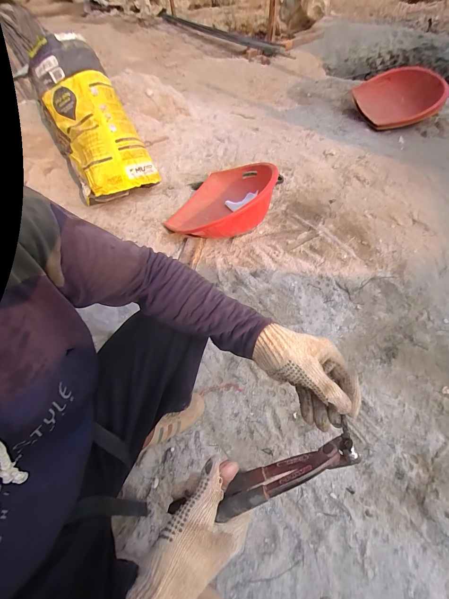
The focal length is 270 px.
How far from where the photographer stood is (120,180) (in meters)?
1.20

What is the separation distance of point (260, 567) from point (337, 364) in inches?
19.17

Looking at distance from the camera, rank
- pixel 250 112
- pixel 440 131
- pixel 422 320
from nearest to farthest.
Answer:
pixel 422 320 → pixel 440 131 → pixel 250 112

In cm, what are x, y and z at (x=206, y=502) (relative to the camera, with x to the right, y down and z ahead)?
(-1.8, 19.9, 26.2)

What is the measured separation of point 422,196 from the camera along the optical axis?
3.886 feet

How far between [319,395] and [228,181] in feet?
3.75

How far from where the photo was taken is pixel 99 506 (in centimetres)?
40.1

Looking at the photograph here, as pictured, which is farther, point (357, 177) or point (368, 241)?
point (357, 177)

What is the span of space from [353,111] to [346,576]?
2253 millimetres

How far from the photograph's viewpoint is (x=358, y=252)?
3.247ft

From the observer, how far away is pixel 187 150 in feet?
4.98

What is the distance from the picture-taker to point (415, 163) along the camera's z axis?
1432mm

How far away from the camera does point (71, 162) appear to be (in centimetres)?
124.8

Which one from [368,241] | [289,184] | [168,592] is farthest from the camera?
[289,184]

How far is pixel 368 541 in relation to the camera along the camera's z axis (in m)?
0.55

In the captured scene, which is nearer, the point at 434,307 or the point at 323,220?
the point at 434,307

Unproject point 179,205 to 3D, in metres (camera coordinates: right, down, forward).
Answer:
(-0.214, -0.445, 1.263)

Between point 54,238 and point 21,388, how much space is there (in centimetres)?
14.8

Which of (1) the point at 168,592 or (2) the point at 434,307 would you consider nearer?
(1) the point at 168,592

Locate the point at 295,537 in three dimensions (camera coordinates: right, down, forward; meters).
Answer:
(0.146, 0.488, 0.547)

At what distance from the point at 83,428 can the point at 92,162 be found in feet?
3.74

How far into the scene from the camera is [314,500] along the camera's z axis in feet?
1.89

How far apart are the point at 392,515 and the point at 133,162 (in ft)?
4.81
